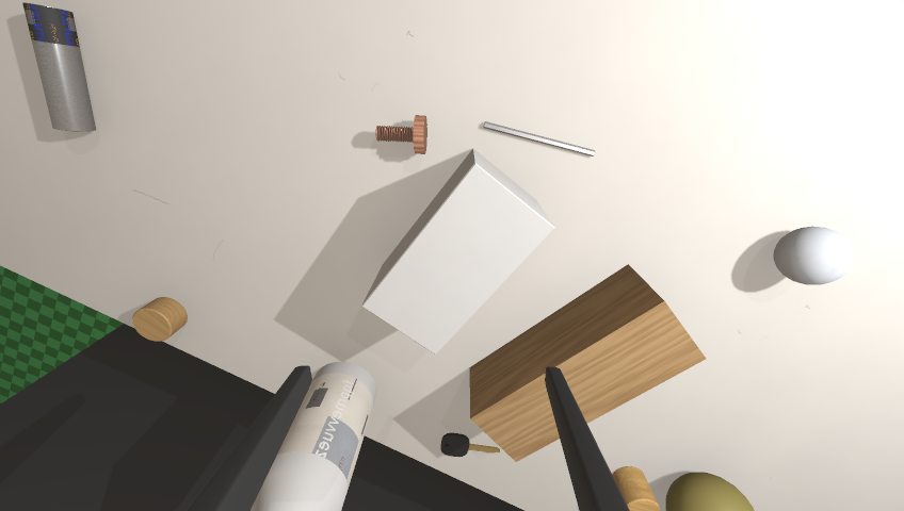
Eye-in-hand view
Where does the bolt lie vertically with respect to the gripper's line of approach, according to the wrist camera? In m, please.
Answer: Up 0.051 meters.
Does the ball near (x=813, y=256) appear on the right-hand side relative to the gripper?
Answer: Yes.
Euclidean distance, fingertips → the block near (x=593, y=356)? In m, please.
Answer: Approx. 0.176 meters.
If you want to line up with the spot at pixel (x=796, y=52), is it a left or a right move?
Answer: Right.
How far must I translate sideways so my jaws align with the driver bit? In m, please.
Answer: Right 0.061 meters.
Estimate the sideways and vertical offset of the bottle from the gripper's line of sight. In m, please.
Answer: Left 0.082 meters, down 0.141 meters.
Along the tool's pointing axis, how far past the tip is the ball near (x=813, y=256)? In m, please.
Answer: Approx. 0.141 meters.
